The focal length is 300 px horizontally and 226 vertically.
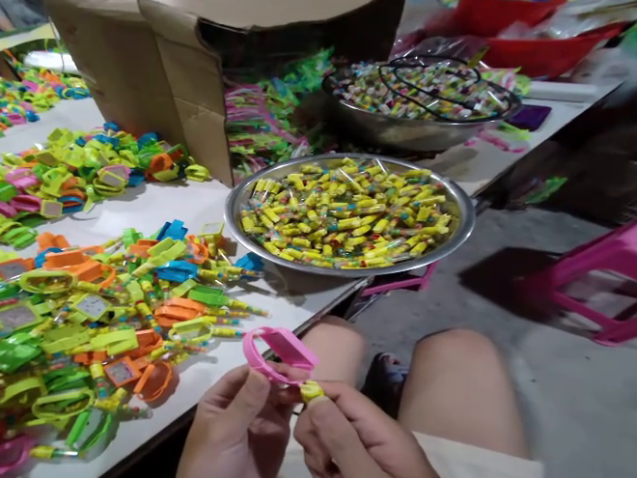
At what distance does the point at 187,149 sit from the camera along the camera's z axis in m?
0.67

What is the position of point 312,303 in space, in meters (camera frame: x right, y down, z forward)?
(-0.009, 0.123, 0.431)

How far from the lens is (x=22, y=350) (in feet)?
0.83

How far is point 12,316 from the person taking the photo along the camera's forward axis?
0.26 meters

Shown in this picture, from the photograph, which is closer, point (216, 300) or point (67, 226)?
point (216, 300)

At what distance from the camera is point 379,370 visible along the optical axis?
2.832 ft

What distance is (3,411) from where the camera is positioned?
0.22 metres

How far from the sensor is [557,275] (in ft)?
3.33

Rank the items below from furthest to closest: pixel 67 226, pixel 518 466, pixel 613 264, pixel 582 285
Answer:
1. pixel 582 285
2. pixel 613 264
3. pixel 67 226
4. pixel 518 466

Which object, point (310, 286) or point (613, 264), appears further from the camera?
point (613, 264)

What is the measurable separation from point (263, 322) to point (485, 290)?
1032mm

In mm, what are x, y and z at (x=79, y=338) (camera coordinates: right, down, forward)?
(-275, 149, 279)

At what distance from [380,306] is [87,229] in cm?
91.3

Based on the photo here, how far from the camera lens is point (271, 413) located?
8.64 inches

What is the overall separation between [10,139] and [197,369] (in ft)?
3.70

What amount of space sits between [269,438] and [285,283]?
27.5 cm

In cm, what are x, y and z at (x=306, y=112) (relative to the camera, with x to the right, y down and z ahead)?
(-3.9, -37.0, 77.0)

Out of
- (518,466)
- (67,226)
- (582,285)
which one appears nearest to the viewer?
(518,466)

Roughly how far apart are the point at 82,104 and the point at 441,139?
47.51 inches

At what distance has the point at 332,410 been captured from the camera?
0.17 m

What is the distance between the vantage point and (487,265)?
4.213 feet

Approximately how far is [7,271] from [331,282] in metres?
0.47
